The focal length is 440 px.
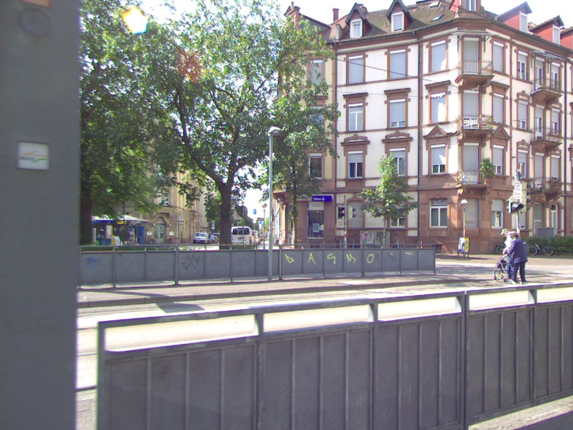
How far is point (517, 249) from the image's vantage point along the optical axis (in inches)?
507

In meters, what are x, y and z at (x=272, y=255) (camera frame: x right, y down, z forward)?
(-0.36, 1.12, 12.75)

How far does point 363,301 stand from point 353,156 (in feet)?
87.1

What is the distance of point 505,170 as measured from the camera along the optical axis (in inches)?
1230

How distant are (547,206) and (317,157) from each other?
1981cm

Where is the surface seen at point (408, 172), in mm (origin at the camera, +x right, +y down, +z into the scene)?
(9153, -3040, 32540)

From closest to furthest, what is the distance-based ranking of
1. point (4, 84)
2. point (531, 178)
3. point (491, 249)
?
point (4, 84) → point (491, 249) → point (531, 178)

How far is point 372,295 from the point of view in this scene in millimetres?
9996

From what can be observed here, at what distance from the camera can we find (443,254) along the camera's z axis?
26.9m

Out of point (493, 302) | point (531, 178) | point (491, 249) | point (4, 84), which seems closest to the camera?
point (4, 84)

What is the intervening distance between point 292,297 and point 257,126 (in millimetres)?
11680

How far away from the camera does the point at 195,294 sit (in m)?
9.91

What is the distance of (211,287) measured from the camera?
10.5 meters

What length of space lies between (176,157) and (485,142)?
21.7m

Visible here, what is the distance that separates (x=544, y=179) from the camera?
33.4 metres

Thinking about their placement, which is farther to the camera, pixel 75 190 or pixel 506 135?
pixel 506 135

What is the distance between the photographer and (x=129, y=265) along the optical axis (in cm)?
1120

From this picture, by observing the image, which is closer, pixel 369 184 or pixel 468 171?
pixel 468 171

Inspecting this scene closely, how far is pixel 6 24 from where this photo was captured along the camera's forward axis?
1.80 meters

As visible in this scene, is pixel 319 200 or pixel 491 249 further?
pixel 319 200

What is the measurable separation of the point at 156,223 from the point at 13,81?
224ft

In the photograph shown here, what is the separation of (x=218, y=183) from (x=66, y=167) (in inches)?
802

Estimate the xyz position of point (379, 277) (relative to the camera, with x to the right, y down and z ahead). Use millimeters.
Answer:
(2649, 1698, 12397)
